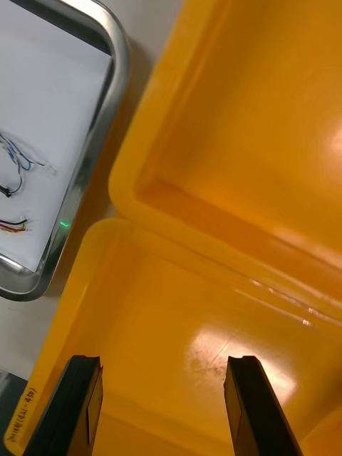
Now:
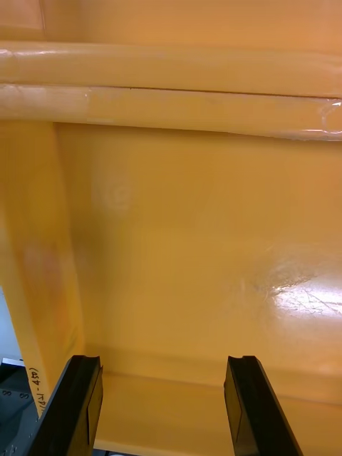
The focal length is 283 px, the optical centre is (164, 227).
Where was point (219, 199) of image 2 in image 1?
[217, 308]
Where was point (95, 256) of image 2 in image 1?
[108, 311]
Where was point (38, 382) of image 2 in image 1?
[29, 400]
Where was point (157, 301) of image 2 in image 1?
[139, 357]
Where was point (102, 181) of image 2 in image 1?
[144, 266]
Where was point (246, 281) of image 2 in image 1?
[210, 365]
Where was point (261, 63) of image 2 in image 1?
[286, 282]
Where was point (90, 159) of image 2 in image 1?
[143, 250]
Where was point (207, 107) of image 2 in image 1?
[250, 290]
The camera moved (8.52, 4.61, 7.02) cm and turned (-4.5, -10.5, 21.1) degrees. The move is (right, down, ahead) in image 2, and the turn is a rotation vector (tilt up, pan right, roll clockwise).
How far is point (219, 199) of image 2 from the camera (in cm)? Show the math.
In image 1: (217, 308)
Lens distortion: small
With the camera's turn undone = (217, 308) rotated by (4.5, 10.5, -21.1) degrees = (294, 254)
Parallax in x = 294 − 219 = 75 px
Pixels from centre = 294 − 164 = 130 px
Depth = (focal length × move right − pixels from centre × move ahead) ÷ parallax = (283 × 8.52 − 130 × 7.02) ÷ 75 = (2411.16 − 912.6) ÷ 75 = 1498.56 ÷ 75 = 20.0 cm
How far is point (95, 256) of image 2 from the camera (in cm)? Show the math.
In image 1: (108, 311)
Lens distortion: small
With the camera's turn undone = (108, 311) rotated by (4.5, 10.5, -21.1) degrees = (189, 292)
Parallax in x = 189 − 95 = 94 px
Pixels from centre = 189 − 164 = 25 px
Depth = (focal length × move right − pixels from centre × move ahead) ÷ parallax = (283 × 8.52 − 25 × 7.02) ÷ 94 = (2411.16 − 175.5) ÷ 94 = 2235.66 ÷ 94 = 23.8 cm
